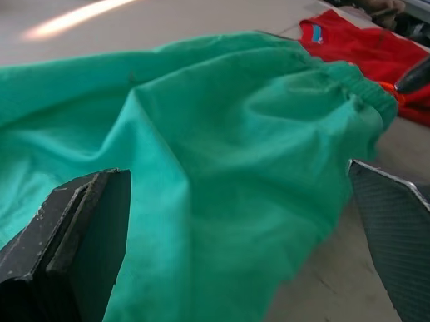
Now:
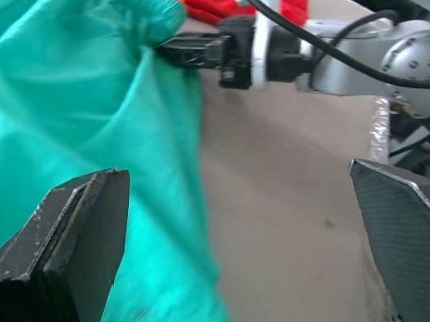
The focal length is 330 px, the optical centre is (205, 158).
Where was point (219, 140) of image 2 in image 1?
hidden
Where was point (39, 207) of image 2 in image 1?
on the gripper
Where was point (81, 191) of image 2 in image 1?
on the gripper
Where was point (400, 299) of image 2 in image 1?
on the gripper
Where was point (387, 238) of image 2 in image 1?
on the gripper
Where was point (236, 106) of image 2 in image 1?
out of view
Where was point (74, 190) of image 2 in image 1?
on the gripper
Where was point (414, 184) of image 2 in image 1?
on the gripper
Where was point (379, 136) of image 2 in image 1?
out of view
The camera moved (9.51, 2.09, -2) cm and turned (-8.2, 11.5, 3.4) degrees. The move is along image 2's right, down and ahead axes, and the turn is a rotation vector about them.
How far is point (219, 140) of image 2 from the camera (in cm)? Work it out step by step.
In image 1: hidden, so can't triangulate
Depth by eye ≈ 27.5 cm
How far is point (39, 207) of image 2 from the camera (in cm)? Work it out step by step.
In image 1: it moves with the camera, so can't triangulate
Depth by eye ≈ 6.8 cm
